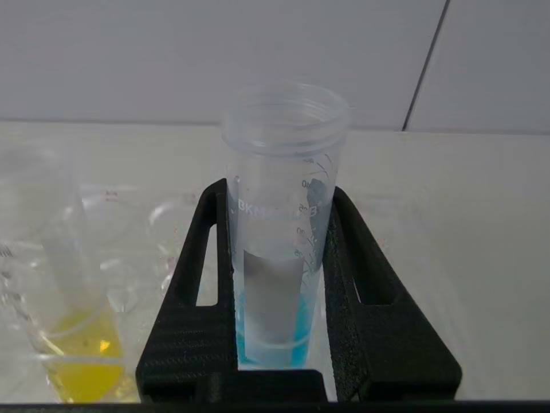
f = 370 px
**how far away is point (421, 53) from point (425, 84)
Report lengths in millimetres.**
27 mm

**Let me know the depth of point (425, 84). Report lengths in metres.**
0.313 m

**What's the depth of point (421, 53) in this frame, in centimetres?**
29.5 cm

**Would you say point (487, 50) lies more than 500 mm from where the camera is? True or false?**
false

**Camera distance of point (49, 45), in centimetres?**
28.2 cm

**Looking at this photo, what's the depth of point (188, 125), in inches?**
13.4 in

